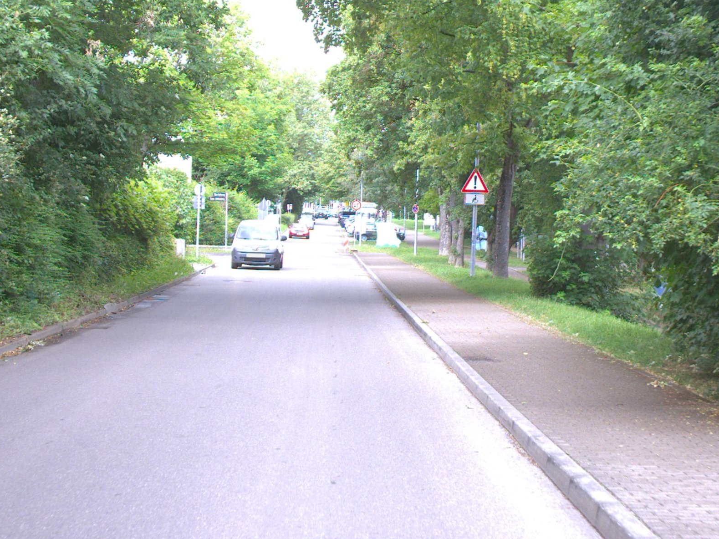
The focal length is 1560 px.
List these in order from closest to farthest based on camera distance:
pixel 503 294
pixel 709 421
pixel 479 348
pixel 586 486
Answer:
pixel 586 486
pixel 709 421
pixel 479 348
pixel 503 294

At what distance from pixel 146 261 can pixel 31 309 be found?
1583cm

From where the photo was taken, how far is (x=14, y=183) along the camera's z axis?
20530mm

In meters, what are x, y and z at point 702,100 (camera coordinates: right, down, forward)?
(2.63, -1.29, 11.94)

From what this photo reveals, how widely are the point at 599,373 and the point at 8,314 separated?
30.4 ft

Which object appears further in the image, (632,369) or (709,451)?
(632,369)

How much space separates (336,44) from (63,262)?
532 inches

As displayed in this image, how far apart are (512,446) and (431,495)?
2425mm

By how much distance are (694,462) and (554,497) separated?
1.30 meters

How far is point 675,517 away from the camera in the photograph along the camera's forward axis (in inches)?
320

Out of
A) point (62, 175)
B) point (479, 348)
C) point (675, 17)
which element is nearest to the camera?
point (675, 17)

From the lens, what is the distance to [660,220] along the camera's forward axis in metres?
11.8

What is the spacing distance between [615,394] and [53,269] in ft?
36.9

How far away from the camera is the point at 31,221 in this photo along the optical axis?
23.0m

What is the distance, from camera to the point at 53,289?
77.0ft

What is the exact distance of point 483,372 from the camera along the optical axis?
55.9 ft

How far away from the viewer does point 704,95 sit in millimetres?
14042

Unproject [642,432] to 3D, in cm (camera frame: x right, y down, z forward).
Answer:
(218, 125, 1202)

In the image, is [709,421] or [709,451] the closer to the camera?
[709,451]

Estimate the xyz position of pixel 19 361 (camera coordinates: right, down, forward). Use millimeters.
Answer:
(-4098, 1098, 18849)

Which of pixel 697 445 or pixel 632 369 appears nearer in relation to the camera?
pixel 697 445

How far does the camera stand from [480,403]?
1503cm

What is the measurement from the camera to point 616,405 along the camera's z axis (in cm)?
1388
